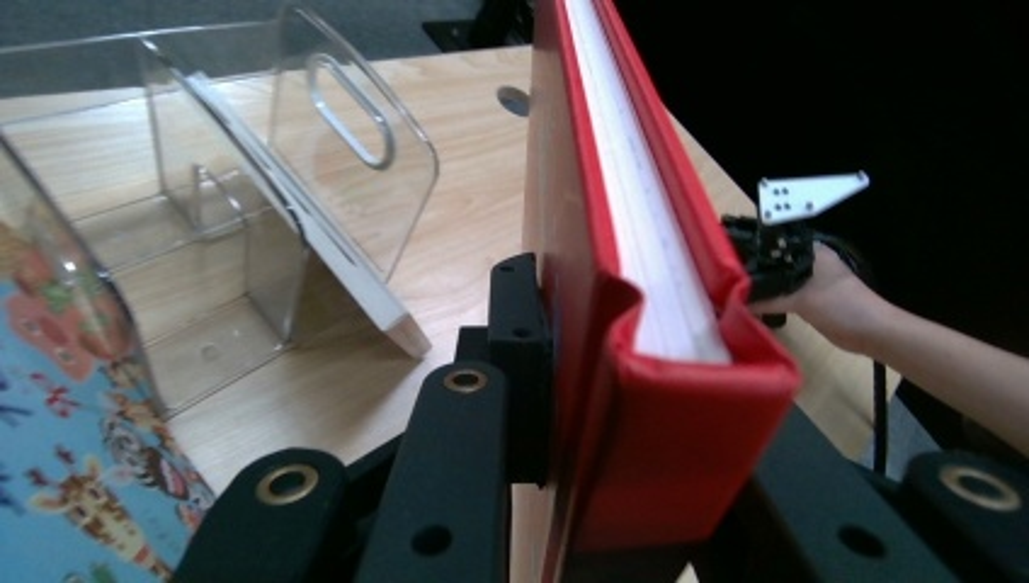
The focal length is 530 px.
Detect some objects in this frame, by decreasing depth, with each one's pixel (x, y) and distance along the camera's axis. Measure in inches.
1. clear acrylic book holder: [236, 188]; 11.2 in
2. thin white book: [328, 241]; 10.2 in
3. blue animal print book: [95, 484]; 7.6 in

